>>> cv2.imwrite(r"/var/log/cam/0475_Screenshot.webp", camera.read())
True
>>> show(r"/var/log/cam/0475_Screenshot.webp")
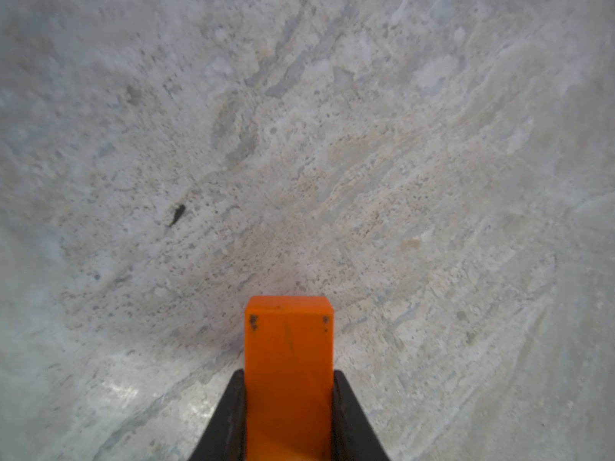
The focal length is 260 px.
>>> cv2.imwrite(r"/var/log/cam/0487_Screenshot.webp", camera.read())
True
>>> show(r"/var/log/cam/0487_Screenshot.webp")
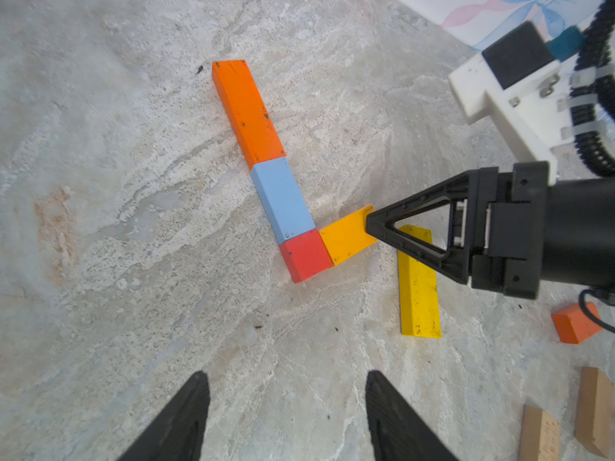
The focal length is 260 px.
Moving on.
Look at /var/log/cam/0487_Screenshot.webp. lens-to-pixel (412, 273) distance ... 22.8 cm.
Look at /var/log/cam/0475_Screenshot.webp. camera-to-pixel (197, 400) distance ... 10.3 cm.
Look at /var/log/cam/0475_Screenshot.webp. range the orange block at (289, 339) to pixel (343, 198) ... 6.0 cm.
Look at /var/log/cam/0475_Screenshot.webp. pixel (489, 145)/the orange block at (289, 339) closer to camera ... The orange block at (289, 339).
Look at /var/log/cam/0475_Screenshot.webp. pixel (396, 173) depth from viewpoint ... 12.1 cm.
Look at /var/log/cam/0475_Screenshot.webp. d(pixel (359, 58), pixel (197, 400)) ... 15.1 cm.
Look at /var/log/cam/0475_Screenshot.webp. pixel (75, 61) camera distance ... 8.3 cm.
